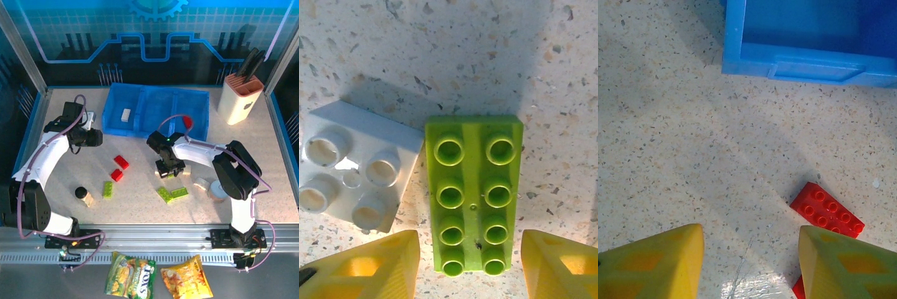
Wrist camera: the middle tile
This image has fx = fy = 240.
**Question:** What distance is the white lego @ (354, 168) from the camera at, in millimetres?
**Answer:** 72 millimetres

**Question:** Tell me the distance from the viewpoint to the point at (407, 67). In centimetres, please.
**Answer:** 8 centimetres

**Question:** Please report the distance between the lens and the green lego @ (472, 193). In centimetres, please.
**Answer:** 8 centimetres

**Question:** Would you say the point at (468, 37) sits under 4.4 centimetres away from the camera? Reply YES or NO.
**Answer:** NO

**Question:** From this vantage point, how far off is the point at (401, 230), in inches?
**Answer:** 4 inches

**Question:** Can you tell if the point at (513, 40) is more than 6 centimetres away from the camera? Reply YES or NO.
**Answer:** YES

